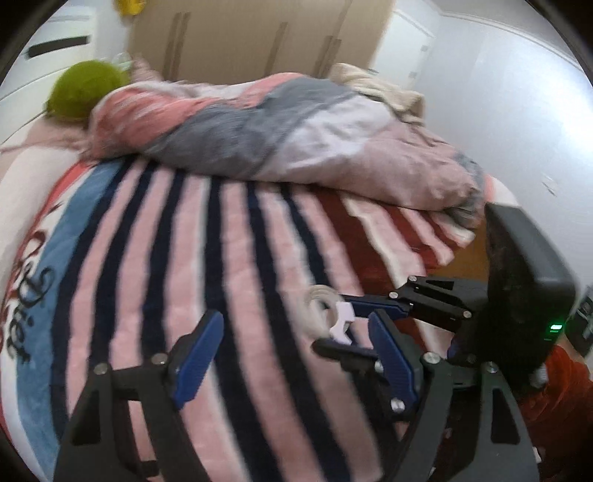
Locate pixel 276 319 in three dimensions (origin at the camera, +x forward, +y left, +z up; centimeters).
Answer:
(24.3, 2.1, -7.5)

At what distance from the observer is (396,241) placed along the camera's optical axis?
39.3 cm

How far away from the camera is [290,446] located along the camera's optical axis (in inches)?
6.06

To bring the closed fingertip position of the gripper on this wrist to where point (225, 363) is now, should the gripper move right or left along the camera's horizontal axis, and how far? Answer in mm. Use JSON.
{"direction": "left", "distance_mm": 66}

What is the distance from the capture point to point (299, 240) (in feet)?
1.082

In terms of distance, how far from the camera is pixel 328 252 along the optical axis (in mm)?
327

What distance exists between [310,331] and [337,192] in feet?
1.216

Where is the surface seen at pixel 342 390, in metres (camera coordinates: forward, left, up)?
(0.208, -0.051, -0.149)

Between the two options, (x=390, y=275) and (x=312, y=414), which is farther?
(x=390, y=275)

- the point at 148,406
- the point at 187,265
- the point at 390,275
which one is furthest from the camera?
the point at 390,275

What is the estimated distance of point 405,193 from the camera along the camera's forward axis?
477 millimetres

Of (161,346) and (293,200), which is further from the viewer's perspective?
(293,200)

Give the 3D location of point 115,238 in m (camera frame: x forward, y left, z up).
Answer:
(0.239, 0.245, 0.018)

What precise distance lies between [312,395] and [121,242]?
298 millimetres

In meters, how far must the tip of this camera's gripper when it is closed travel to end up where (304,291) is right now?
0.147

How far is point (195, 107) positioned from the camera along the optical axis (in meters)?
0.339

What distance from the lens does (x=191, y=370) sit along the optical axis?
76mm

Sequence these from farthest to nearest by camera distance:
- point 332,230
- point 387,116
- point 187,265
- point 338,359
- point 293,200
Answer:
1. point 387,116
2. point 293,200
3. point 332,230
4. point 187,265
5. point 338,359

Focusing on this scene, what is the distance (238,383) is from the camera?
7.22 inches

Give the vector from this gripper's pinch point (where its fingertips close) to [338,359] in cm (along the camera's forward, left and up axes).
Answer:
(0.8, -2.9, -3.8)

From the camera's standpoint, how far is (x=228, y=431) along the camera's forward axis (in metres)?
0.149

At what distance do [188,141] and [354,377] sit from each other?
441 mm

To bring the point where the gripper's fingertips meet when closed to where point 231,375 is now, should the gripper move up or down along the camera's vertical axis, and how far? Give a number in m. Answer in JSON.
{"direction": "down", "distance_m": 0.083}

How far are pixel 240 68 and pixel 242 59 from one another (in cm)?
7.6

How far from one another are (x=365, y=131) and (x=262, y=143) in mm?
308

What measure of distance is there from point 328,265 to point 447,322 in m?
0.192

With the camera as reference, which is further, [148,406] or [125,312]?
[125,312]
